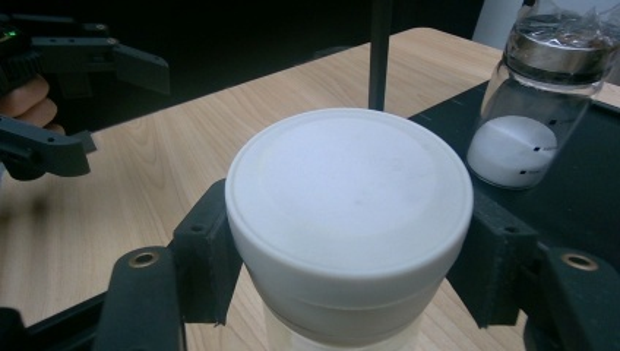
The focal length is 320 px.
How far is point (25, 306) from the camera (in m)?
0.21
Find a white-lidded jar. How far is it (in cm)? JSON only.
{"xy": [350, 199], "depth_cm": 7.3}
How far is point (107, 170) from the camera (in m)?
0.32
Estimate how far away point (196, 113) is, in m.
0.39
